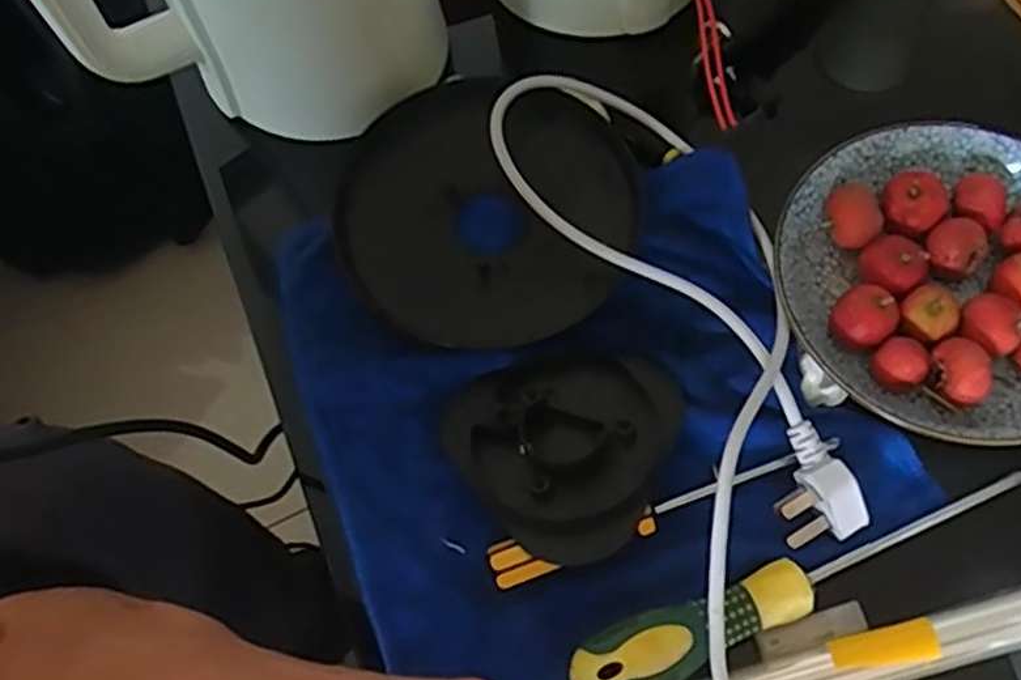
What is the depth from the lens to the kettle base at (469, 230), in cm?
44.4
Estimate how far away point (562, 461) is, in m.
0.38
